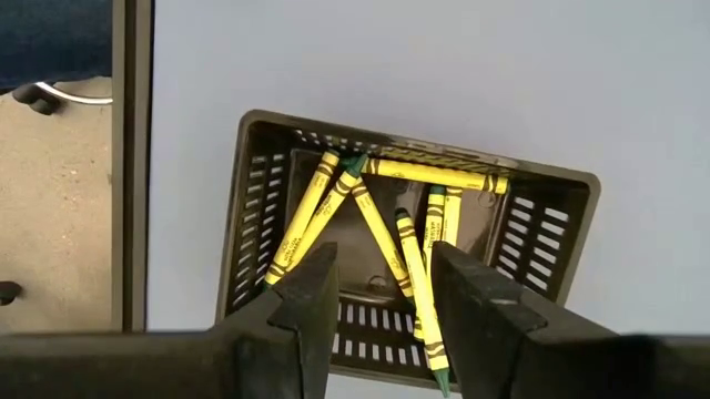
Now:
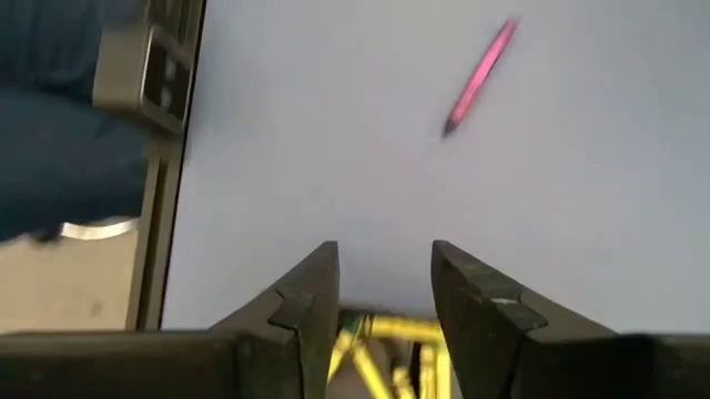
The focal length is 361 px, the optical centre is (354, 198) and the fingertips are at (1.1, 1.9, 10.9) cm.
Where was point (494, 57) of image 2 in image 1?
out of view
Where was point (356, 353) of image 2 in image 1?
[358, 196]
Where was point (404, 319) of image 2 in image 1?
[413, 164]
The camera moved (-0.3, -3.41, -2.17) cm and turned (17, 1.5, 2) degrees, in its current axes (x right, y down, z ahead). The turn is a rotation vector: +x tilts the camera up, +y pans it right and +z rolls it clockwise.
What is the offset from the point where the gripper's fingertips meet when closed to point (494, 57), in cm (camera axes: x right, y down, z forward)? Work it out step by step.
Match in image 1: out of view, so can't triangulate
Estimated depth ≈ 23.6 cm
Right of the camera = (x − centre x) × depth ÷ focal length = (494 − 354) × 23.6 ÷ 361 = 9.2 cm
Down from the camera = (y − centre y) × depth ÷ focal length = (57 − 198) × 23.6 ÷ 361 = -9.2 cm
From the fingertips = (right, down, depth) − fingertips = (9.2, -9.2, 23.6) − (1.1, 1.9, 10.9) = (8.1, -11.1, 12.7) cm
Would closing now pinch that exact spot? no
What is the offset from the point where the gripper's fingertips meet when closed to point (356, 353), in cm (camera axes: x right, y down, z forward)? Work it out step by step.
Match in image 1: (358, 196)
Lens distortion: small
With the camera's turn undone = (358, 196) rotated by (-17, -1.5, -2) degrees = (350, 306)
Shift in y = 306 − 353 = -47 px
Pixels from centre = 306 − 198 = 108 px
Depth = (focal length × move down − pixels from centre × move ahead) ÷ shift = (361 × (-3.41) − 108 × (-2.17)) ÷ (-47) = (-1231.01 − (-234.36)) ÷ (-47) = -996.65 ÷ (-47) = 21.2 cm
Right of the camera = (x − centre x) × depth ÷ focal length = (356 − 354) × 21.2 ÷ 361 = 0.1 cm
Down from the camera = (y − centre y) × depth ÷ focal length = (353 − 198) × 21.2 ÷ 361 = 9.1 cm
From the fingertips = (right, down, depth) − fingertips = (0.1, 9.1, 21.2) − (1.1, 1.9, 10.9) = (-1.0, 7.2, 10.3) cm
Would closing now pinch that exact spot? no
